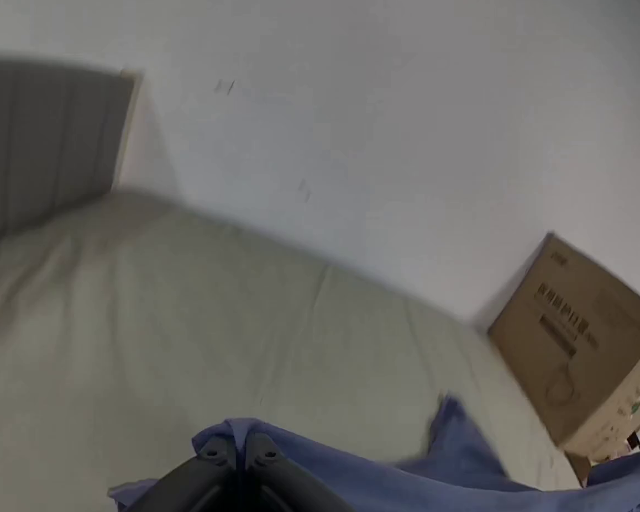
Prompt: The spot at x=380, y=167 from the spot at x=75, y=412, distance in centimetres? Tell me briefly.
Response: The Euclidean distance from the spot at x=380, y=167 to the spot at x=75, y=412 measures 95.8 centimetres.

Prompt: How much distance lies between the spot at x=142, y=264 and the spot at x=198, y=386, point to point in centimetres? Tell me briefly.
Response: The distance of the spot at x=142, y=264 from the spot at x=198, y=386 is about 29.2 centimetres.

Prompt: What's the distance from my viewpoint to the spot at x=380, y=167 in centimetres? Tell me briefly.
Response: The z-distance from the camera to the spot at x=380, y=167 is 95.8 centimetres.

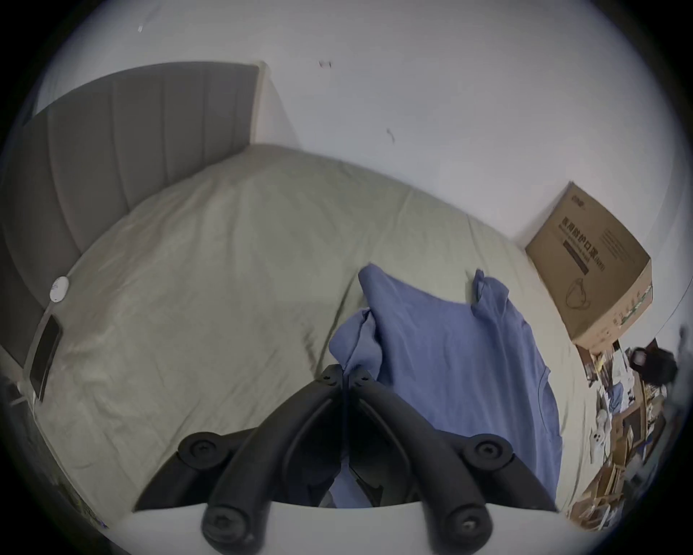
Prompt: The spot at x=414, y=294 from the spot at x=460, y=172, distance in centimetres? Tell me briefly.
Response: The Euclidean distance from the spot at x=414, y=294 to the spot at x=460, y=172 measures 71.9 centimetres.

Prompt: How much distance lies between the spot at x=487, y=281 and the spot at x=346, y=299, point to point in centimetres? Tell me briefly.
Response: The distance of the spot at x=487, y=281 from the spot at x=346, y=299 is about 34.2 centimetres.

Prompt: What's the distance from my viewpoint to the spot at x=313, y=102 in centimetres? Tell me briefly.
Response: The z-distance from the camera to the spot at x=313, y=102 is 62.6 centimetres.

